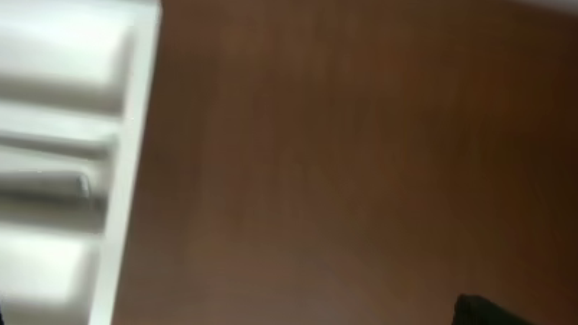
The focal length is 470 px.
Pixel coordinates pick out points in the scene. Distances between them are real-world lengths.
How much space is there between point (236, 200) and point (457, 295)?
23.8 cm

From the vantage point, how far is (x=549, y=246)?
20.44 inches

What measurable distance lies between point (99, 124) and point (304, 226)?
0.22 metres

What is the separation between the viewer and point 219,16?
0.47 m

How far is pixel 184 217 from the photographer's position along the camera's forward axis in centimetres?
44.0

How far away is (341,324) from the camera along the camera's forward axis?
0.46 metres

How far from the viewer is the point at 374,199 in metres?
0.48

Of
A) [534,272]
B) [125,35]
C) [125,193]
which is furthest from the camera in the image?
[534,272]

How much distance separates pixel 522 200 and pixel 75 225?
0.45m

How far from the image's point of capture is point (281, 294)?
453 millimetres

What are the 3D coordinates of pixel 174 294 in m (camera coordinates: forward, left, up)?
(0.430, 0.108, -0.123)

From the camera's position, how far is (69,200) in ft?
1.37

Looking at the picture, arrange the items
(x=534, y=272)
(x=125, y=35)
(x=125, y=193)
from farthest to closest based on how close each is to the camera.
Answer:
(x=534, y=272) > (x=125, y=35) > (x=125, y=193)

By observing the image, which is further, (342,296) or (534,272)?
(534,272)

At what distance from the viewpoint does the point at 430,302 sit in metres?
0.48

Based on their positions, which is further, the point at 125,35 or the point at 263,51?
the point at 263,51

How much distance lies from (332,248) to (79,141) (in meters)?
0.27

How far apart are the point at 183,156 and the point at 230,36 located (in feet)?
0.43

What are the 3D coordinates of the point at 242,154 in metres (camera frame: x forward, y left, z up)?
(0.459, 0.047, 0.008)

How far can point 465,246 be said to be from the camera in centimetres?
49.9

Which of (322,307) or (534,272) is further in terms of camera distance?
(534,272)

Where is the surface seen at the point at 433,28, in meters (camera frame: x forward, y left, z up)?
(0.519, -0.152, 0.144)

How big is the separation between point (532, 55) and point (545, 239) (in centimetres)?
19.6
